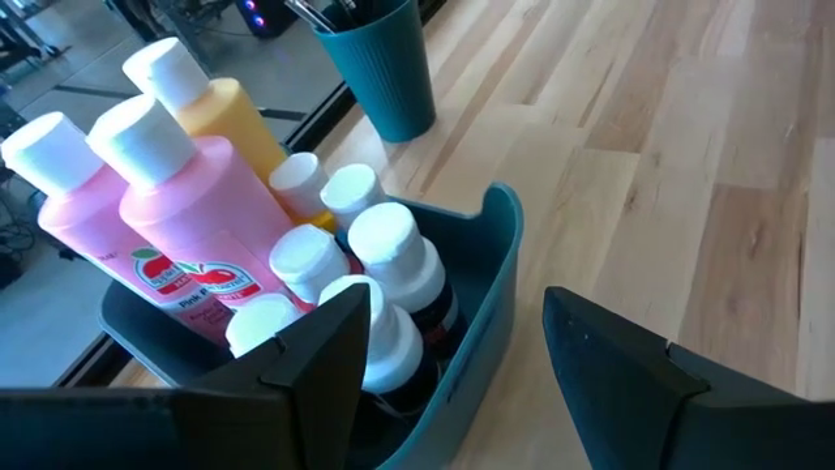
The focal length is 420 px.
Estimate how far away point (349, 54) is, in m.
0.303
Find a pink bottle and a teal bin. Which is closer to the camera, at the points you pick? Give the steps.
Pink bottle: at (198, 206), depth ≈ 15.2 cm
Teal bin: at (476, 240), depth ≈ 22.7 cm
Compare the depths: 15.2 < 22.7
Closer to the camera: pink bottle
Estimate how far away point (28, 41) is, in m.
4.113
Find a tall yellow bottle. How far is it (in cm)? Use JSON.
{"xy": [213, 110], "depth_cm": 19.2}
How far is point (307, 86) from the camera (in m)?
2.459
